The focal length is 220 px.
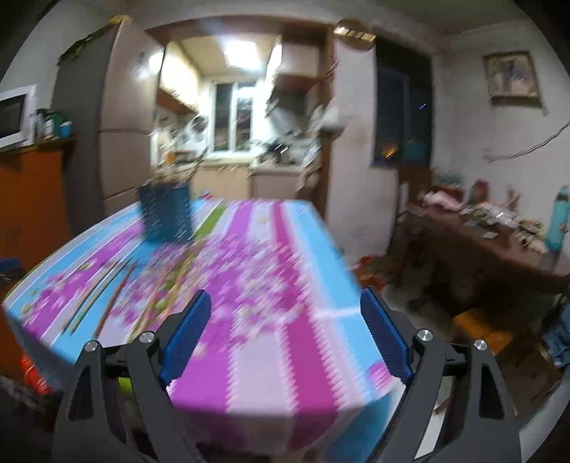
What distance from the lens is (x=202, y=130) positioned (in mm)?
3189

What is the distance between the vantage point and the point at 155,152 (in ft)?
7.61

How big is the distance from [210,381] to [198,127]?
12.565 ft

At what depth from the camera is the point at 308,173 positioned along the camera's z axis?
1.68 meters

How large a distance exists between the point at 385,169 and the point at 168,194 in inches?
68.80

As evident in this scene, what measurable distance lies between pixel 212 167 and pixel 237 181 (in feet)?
1.49

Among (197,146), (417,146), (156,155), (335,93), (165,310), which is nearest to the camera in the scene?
(165,310)

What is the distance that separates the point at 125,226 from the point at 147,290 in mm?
402

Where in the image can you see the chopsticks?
[99, 291]

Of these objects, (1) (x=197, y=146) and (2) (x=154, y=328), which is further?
(1) (x=197, y=146)

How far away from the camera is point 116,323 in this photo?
0.22 m

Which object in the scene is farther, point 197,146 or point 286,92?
point 197,146

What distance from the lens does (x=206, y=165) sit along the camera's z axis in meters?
3.03

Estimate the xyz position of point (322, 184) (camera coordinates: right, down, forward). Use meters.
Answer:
(0.290, -0.402, 1.685)

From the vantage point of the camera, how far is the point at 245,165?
3.13 m

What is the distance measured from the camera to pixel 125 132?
2.922 feet

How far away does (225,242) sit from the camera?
1.629 feet

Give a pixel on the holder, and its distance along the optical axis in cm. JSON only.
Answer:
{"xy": [166, 217], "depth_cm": 43.3}

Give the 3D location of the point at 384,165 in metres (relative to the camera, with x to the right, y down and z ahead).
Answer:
(0.837, -0.596, 1.671)

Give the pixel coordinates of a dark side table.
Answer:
(496, 246)
